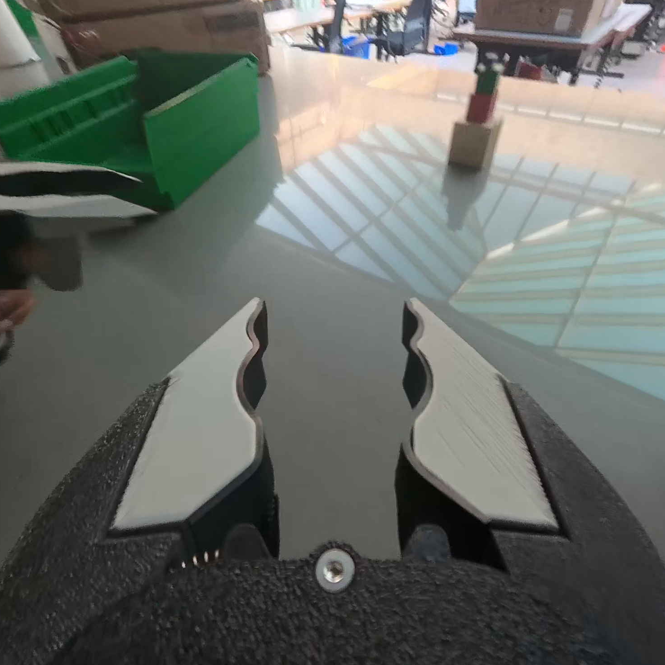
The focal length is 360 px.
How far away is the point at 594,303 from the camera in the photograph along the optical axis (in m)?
0.303

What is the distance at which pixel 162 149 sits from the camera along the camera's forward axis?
399mm

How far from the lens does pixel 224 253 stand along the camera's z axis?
379 mm

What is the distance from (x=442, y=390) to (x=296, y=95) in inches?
32.38

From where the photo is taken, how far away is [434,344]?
0.346 ft

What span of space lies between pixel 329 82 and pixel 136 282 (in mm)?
693

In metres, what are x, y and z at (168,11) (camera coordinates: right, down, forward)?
(-0.312, -0.615, 0.706)

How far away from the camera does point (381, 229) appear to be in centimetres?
39.7

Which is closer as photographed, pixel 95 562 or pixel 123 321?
pixel 95 562

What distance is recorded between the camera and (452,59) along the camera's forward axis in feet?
15.879

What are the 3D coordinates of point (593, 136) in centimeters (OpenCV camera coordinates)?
(39.2, -29.5, 53.8)

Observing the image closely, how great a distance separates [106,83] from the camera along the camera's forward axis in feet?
1.785

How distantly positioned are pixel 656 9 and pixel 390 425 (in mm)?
6792

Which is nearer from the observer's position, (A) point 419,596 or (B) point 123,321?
(A) point 419,596

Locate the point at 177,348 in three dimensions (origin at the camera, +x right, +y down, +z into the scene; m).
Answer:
(-0.123, 0.013, 0.292)

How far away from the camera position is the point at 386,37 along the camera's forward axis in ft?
12.522

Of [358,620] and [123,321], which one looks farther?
[123,321]

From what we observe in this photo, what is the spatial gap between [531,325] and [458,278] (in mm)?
76

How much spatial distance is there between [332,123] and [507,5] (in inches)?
85.29

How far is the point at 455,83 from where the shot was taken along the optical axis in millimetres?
757

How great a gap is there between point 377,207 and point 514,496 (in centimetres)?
40.5
